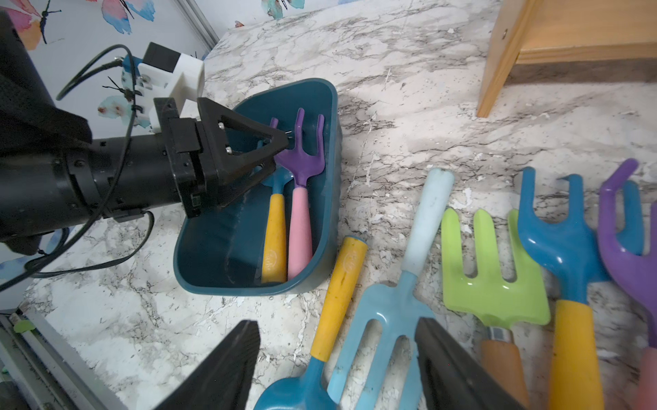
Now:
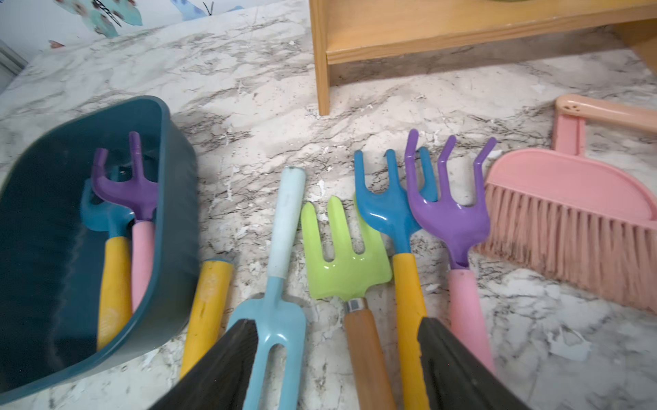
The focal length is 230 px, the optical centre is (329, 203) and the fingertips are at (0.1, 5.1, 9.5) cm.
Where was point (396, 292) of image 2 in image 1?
[557, 342]
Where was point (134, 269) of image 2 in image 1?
[292, 225]
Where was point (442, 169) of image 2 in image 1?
[655, 215]
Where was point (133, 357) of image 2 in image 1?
[281, 294]
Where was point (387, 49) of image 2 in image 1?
[614, 50]
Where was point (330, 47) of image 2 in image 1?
[526, 44]
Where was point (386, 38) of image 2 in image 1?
[615, 37]
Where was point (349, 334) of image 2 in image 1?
[486, 361]
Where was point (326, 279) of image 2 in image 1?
[463, 294]
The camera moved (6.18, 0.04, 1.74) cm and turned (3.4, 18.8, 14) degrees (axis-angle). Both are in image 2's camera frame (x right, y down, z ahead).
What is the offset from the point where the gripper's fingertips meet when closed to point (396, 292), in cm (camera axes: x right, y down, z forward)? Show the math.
Same point in image 1: (557, 342)
Lens distortion: small
Corrected for the turn = (557, 342) rotated by (-3.4, -18.8, -14) degrees = (466, 287)
Parallax in x = 466 - 396 = 70 px
Pixels from centre = 466 - 329 = 137 px
Depth = (focal length * move right - pixels from centre * move ahead) / parallax = (230 * 6.18 - 137 * 1.74) / 70 = (1421.4 - 238.38) / 70 = 1183.02 / 70 = 16.9 cm
Right of the camera ≈ 4.9 cm
Down from the camera ≈ 6.1 cm
Offset = (right, down, depth) - fingertips = (4.9, 6.1, 16.9) - (0.1, 5.1, 9.5) = (4.8, 1.0, 7.4) cm
Between the fingers? no
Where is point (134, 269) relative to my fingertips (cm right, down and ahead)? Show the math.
Same point in image 1: (292, 225)
Lens distortion: small
Corrected for the turn = (292, 225) rotated by (-3.4, -18.8, -14) degrees = (217, 261)
Parallax in x = 217 - 134 = 83 px
Pixels from centre = 217 - 329 = -112 px
Depth = (focal length * move right - pixels from centre * move ahead) / parallax = (230 * 6.18 - (-112) * 1.74) / 83 = (1421.4 - (-194.88)) / 83 = 1616.28 / 83 = 19.5 cm
Right of the camera ≈ -16.6 cm
Down from the camera ≈ 5.2 cm
Offset = (right, down, depth) - fingertips = (-16.6, 5.2, 19.5) - (0.1, 5.1, 9.5) = (-16.7, 0.1, 10.0) cm
Between the fingers? no
